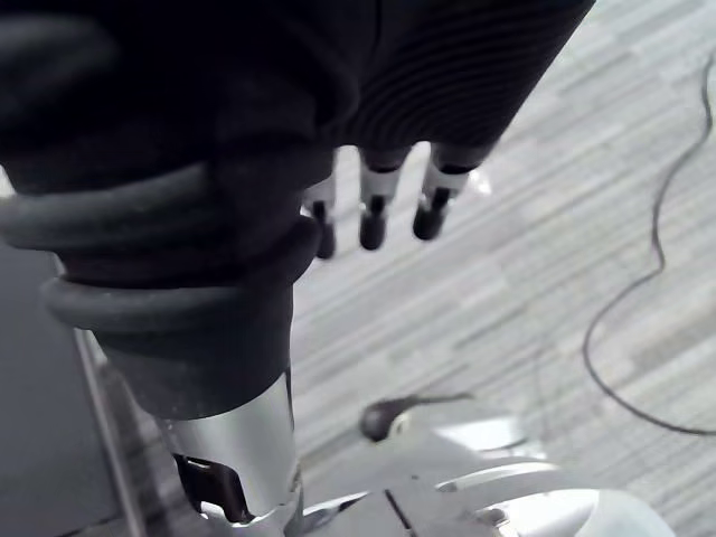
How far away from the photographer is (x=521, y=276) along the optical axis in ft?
1.98

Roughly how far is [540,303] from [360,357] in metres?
0.33

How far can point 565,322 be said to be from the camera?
1.880 ft

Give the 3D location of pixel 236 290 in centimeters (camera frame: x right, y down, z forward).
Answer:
(-2.0, 0.2, 6.2)

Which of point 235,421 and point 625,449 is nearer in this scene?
point 235,421

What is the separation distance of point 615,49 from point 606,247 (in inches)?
17.09

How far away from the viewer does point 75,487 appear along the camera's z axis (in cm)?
32.9

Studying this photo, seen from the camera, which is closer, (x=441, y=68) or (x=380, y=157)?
(x=441, y=68)

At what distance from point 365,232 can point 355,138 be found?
10.2 cm

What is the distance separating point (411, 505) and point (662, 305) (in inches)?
23.92

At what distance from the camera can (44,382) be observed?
356 mm

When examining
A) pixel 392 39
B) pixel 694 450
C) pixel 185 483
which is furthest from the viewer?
pixel 694 450

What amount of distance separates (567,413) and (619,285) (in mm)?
234

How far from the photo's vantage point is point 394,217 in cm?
67.5

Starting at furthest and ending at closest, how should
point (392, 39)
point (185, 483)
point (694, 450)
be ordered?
point (694, 450), point (185, 483), point (392, 39)

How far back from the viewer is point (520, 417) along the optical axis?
0.55 meters

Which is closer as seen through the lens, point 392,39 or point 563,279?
point 392,39

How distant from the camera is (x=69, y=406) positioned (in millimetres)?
369

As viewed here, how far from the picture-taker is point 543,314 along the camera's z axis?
0.58m

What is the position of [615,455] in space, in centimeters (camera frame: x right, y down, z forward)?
(40.7, 26.7, 51.1)

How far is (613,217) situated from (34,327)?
34.43 inches

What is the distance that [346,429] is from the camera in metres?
0.58

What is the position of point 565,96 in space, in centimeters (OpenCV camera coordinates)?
(43.6, -36.9, 67.9)
